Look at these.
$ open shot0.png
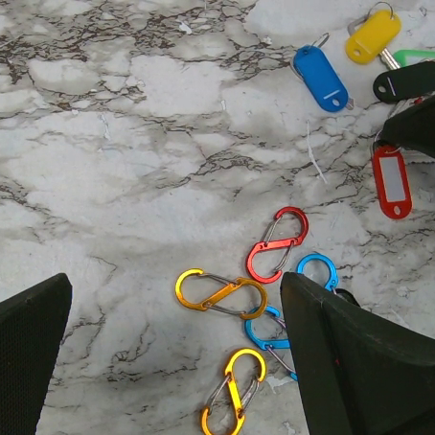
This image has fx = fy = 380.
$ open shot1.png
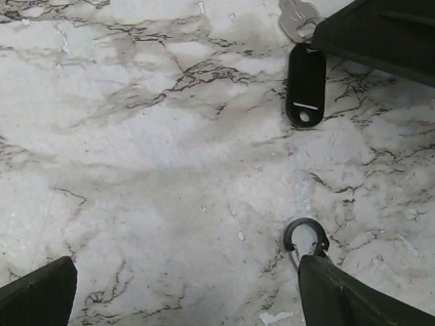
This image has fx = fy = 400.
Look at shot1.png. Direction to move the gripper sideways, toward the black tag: right.
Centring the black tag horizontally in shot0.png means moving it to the left.
